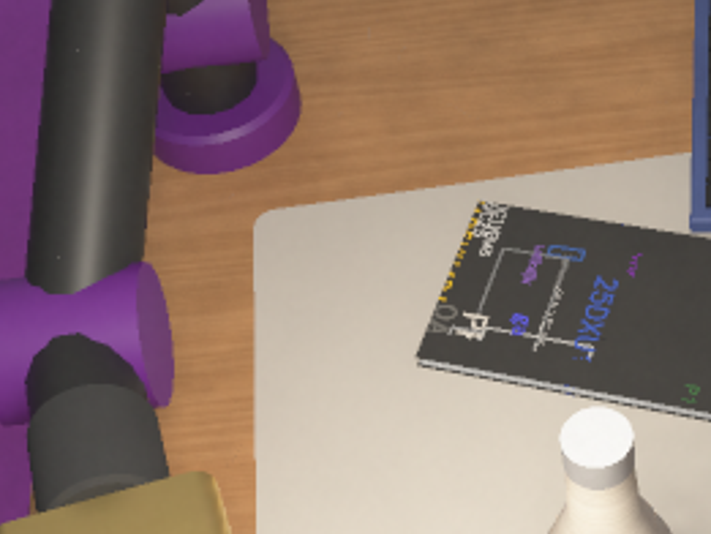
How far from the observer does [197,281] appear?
3.768 feet

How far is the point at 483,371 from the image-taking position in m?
1.060

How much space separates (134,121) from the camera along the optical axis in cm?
101.1

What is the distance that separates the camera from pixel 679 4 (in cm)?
123.6

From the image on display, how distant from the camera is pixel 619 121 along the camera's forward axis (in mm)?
1177
